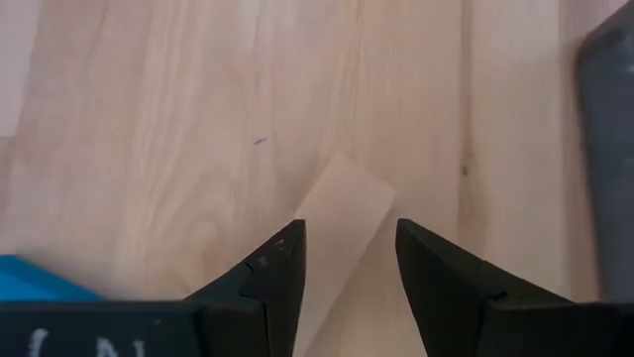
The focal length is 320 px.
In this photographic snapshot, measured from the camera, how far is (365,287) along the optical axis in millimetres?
127

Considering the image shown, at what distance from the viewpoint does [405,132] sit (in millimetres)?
135

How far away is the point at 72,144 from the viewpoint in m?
0.129

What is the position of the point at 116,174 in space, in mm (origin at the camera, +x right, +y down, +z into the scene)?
(-82, -3, 128)

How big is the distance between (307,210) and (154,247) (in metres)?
0.062

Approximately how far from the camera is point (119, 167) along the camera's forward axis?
0.128 m

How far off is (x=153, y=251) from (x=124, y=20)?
9.8cm

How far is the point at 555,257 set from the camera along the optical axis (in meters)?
0.132

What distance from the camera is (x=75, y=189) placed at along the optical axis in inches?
4.99

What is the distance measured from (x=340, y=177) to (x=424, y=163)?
0.117 ft

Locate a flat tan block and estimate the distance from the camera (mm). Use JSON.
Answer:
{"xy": [342, 198], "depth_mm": 131}

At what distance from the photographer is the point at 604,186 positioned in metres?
0.130

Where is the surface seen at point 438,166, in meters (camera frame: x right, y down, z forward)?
(0.050, -0.006, 0.134)

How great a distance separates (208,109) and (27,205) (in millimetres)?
80

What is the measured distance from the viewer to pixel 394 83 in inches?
5.39
